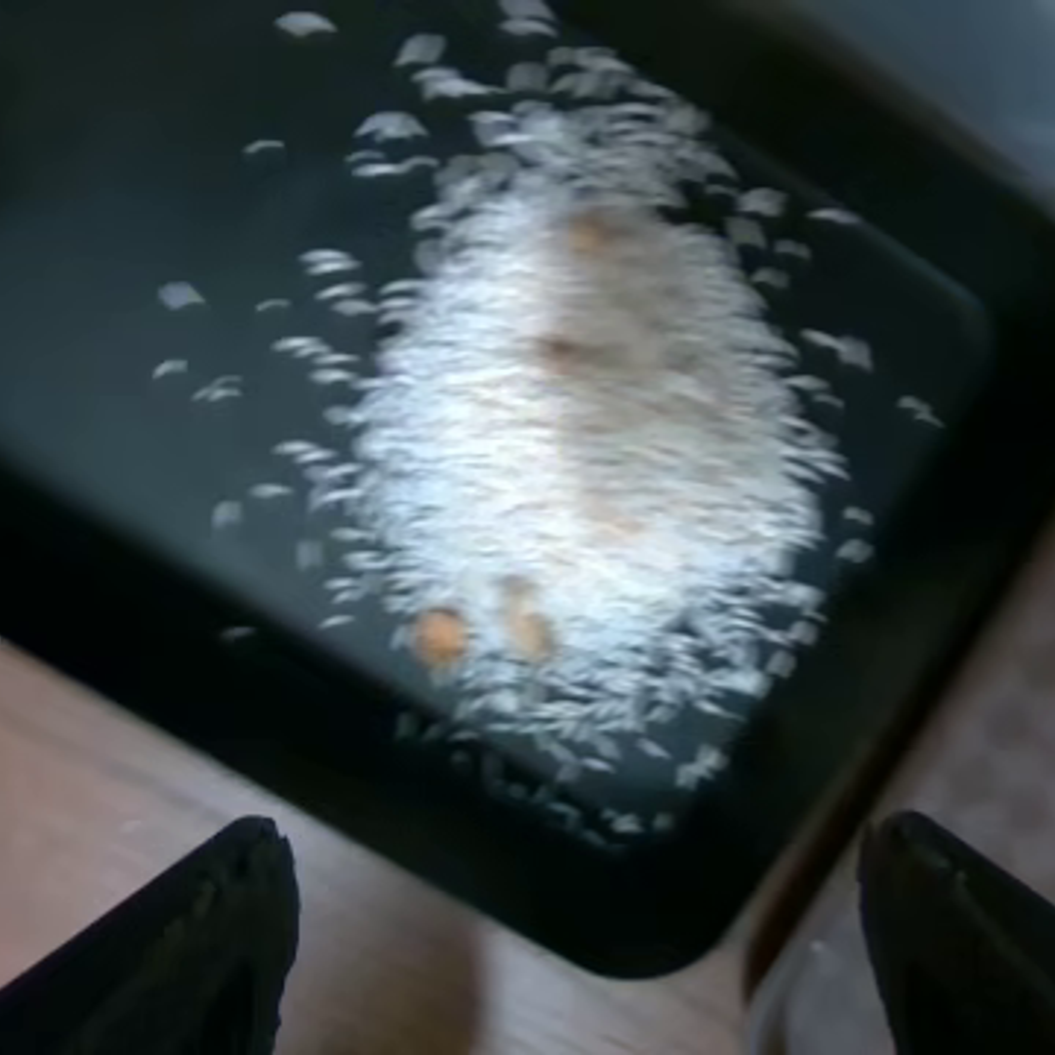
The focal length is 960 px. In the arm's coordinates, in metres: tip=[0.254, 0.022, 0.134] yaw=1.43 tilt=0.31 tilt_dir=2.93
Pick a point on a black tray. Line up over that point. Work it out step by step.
Black tray: at (10, 238)
Spot straight below the gripper: (553, 584)
Gap right in the image ≈ -0.128 m
Gap up in the image ≈ 0.083 m
Image right, in the arm's axes = (cos(yaw), sin(yaw)) = (cos(1.43), sin(1.43)) = (0.140, 0.990)
Image up, in the arm's axes = (-sin(yaw), cos(yaw)) = (-0.990, 0.140)
Move = gap right × image right + gap up × image up = -0.128 × (0.140, 0.990) + 0.083 × (-0.990, 0.140) = (-0.100, -0.115) m
New position = tip + move = (0.254, 0.022) + (-0.100, -0.115) = (0.154, -0.093) m
Length of the move = √((-0.100)² + (-0.115)²) = 0.152 m
Lined up before the move (within 0.02 m)? 0.152 ≥ 0.02, so no
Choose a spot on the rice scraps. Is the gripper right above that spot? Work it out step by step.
Rice scraps: at (593, 441)
Spot straight below the gripper: (553, 584)
Gap right in the image ≈ 0.010 m
Gap up in the image ≈ 0.036 m
Image right, in the arm's axes = (cos(yaw), sin(yaw)) = (cos(1.43), sin(1.43)) = (0.140, 0.990)
Image up, in the arm's axes = (-sin(yaw), cos(yaw)) = (-0.990, 0.140)
Move = gap right × image right + gap up × image up = 0.010 × (0.140, 0.990) + 0.036 × (-0.990, 0.140) = (-0.034, 0.015) m
New position = tip + move = (0.254, 0.022) + (-0.034, 0.015) = (0.220, 0.037) m
Length of the move = √((-0.034)² + 0.015²) = 0.037 m
Lined up (within 0.02 m)? 0.037 ≥ 0.02, so no
